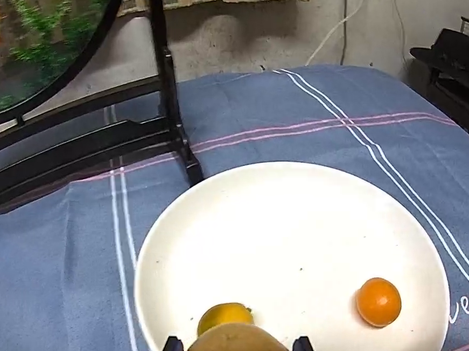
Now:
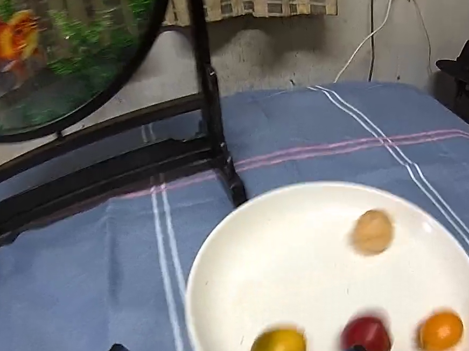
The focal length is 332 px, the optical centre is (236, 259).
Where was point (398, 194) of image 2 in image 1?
[356, 173]
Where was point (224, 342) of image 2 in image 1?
[172, 319]
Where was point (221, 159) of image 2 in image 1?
[179, 141]
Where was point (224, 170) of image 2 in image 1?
[181, 151]
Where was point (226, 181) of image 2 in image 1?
[183, 162]
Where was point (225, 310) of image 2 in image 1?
[175, 288]
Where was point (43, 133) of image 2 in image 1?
[5, 118]
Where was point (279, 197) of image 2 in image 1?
[232, 176]
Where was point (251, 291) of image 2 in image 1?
[202, 269]
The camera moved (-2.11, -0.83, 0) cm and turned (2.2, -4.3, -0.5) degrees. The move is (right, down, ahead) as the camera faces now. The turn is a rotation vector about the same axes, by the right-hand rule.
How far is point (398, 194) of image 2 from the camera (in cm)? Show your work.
Match in image 1: (356, 173)
Lens distortion: too large to triangulate
Depth ≈ 34.2 cm
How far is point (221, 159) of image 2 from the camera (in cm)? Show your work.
Match in image 1: (179, 141)
Lens distortion: too large to triangulate
Depth ≈ 37.2 cm
